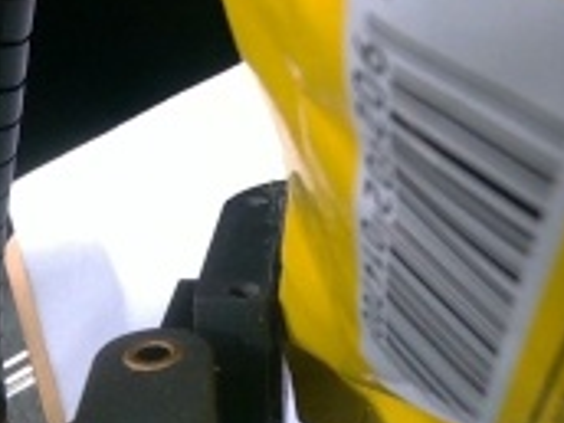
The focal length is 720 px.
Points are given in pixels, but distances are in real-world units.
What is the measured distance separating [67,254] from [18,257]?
0.03 metres

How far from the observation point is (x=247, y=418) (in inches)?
3.54

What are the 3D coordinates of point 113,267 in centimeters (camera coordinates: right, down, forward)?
(-7.3, 2.4, 31.5)

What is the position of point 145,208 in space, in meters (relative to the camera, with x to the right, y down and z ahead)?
(-0.063, -0.002, 0.338)

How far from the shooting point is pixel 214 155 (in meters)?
0.35

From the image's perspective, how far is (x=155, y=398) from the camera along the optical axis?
7.2 centimetres

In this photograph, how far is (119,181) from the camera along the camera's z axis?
0.36 meters

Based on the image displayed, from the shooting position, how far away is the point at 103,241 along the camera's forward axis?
32.9 centimetres

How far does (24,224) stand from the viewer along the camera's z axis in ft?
1.17

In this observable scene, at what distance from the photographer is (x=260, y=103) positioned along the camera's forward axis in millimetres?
369

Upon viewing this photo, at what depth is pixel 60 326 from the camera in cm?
29.9

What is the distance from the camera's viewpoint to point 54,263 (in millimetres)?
329

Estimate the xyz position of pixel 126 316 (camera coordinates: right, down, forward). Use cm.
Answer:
(-6.2, 4.2, 29.0)
